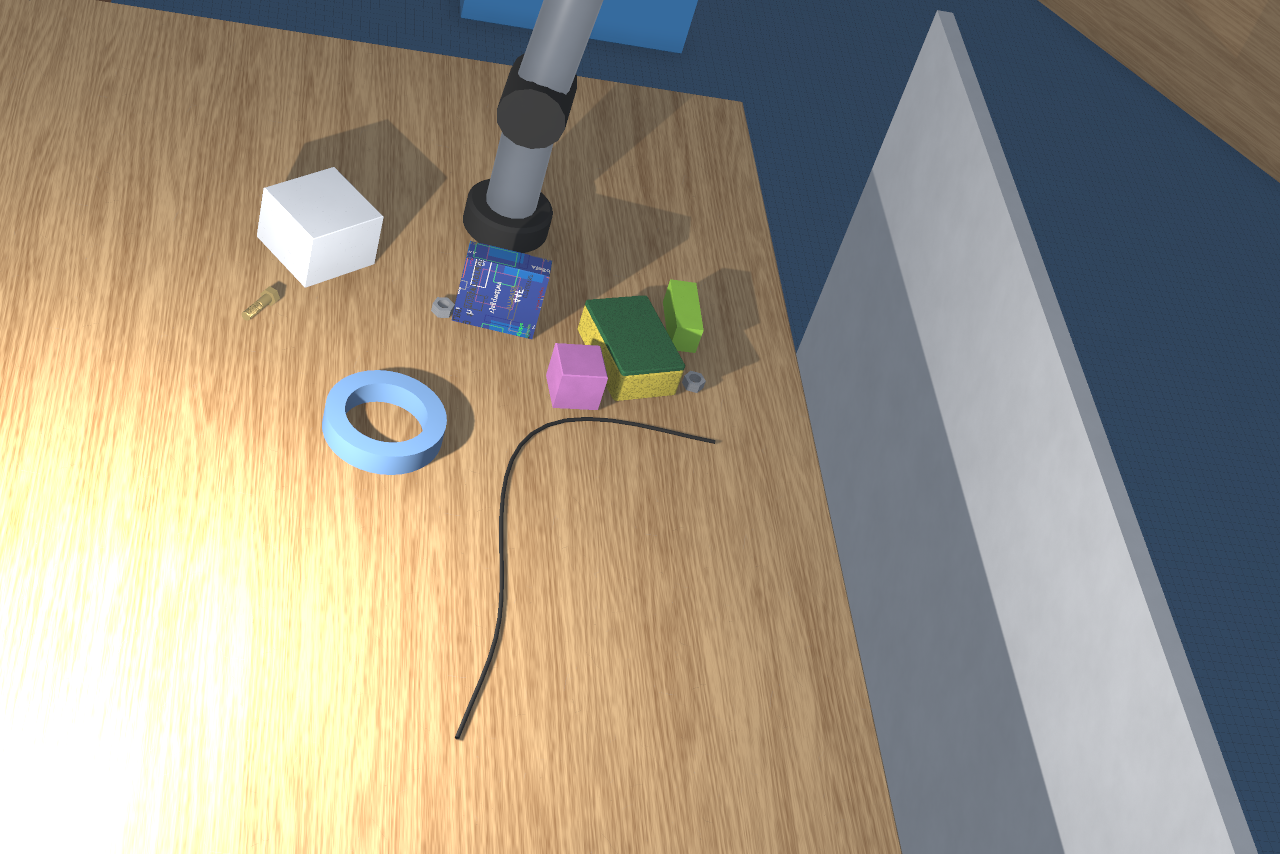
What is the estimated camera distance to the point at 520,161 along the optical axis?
1.940 meters

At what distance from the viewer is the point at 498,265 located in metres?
1.855

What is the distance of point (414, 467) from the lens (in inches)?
68.74

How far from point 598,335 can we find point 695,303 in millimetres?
127

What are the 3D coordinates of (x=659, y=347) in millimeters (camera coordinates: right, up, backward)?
(19, 78, -1893)

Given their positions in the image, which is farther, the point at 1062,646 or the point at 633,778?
the point at 1062,646

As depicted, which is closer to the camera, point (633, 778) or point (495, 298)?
point (633, 778)

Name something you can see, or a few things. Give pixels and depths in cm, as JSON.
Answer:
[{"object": "block", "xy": [683, 315], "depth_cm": 195.1}, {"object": "sponge", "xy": [632, 347], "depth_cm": 188.3}]

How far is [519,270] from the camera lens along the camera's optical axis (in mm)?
1857

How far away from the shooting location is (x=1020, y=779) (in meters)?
1.822

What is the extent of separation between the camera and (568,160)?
2.144 metres

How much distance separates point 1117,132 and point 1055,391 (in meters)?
2.119

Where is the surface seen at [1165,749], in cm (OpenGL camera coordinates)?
(42.8, -26.3, -157.1)

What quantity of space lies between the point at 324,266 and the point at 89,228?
229mm

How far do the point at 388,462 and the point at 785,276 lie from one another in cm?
158.8

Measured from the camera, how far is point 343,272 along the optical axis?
191.3 cm

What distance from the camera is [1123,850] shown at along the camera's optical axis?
5.312 feet
